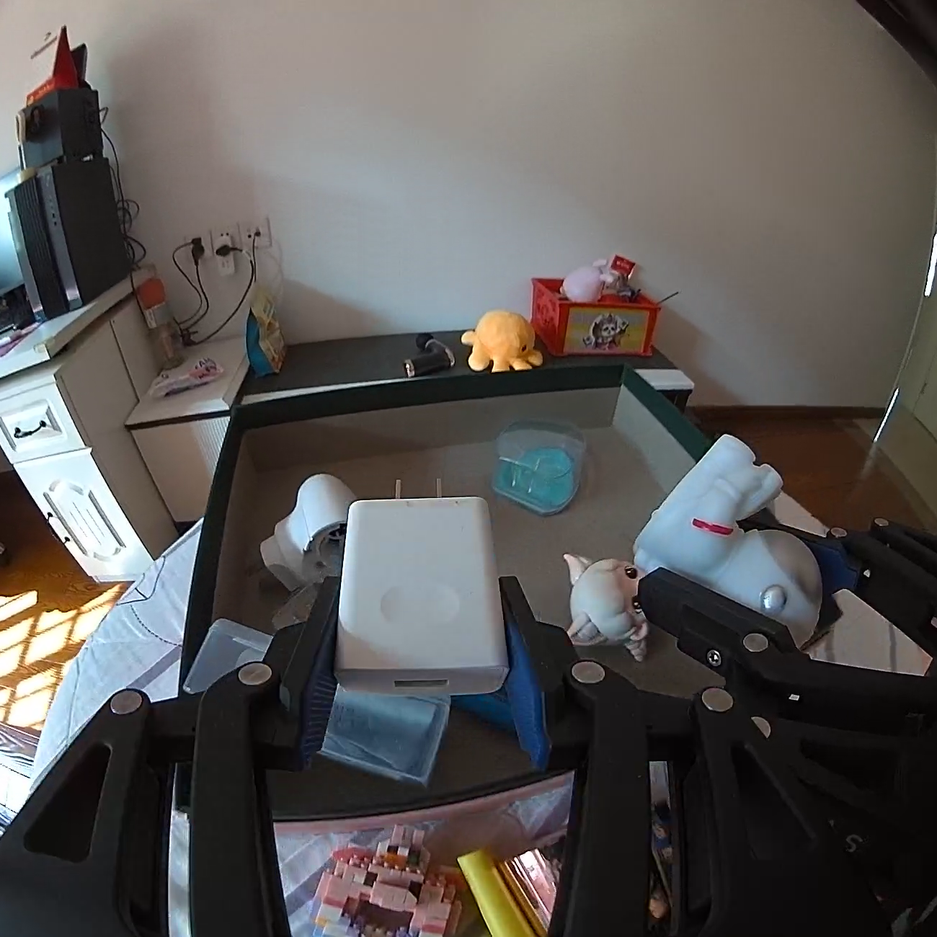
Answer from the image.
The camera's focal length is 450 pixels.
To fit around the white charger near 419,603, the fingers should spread 39 millimeters.
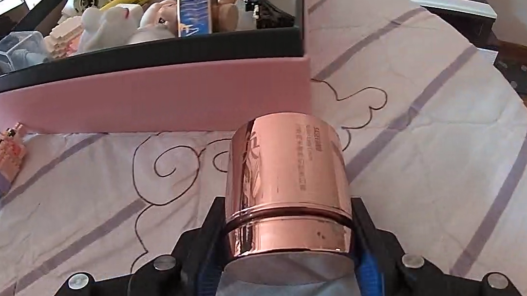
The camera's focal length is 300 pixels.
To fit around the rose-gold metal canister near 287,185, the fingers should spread 41 millimeters.
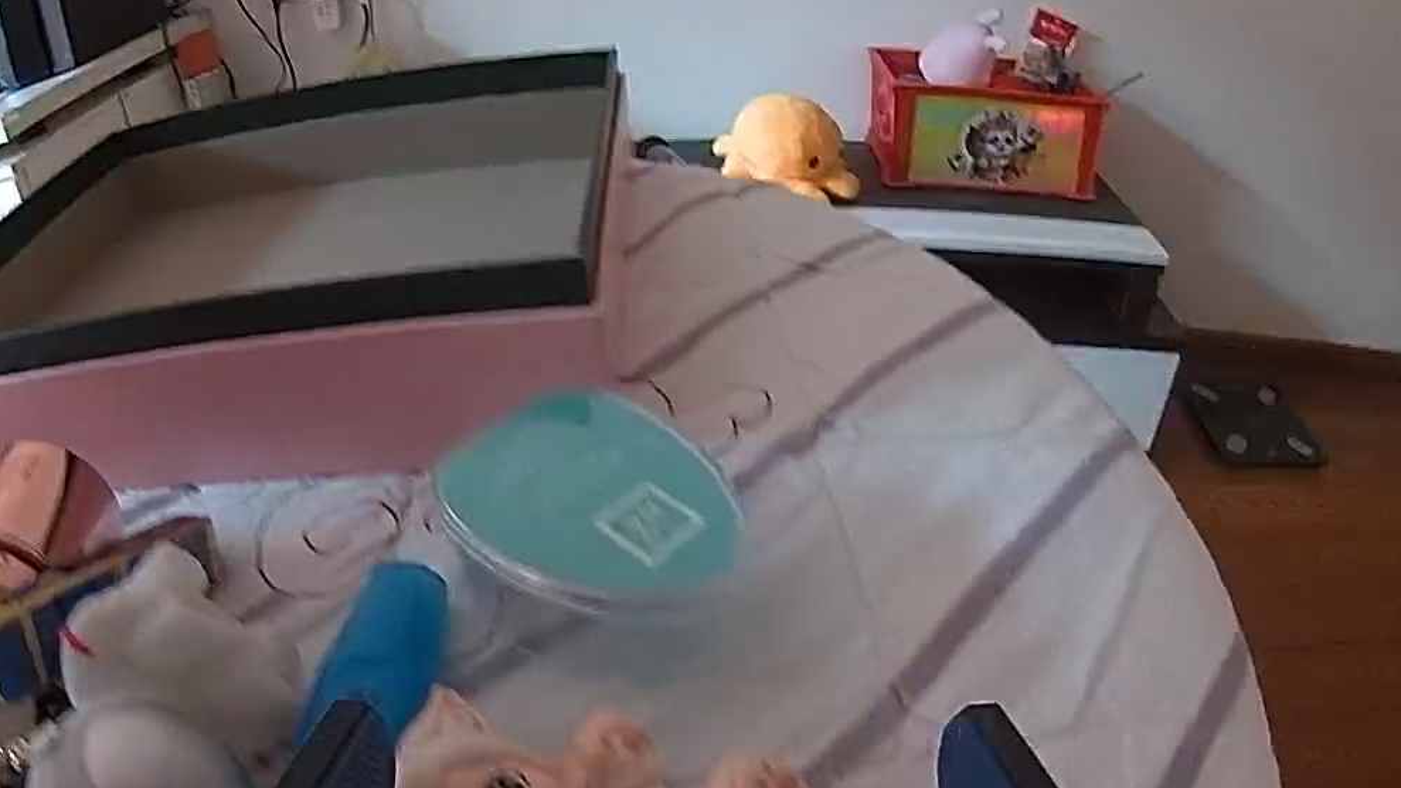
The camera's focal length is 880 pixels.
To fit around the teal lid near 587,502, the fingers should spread 50 millimeters.
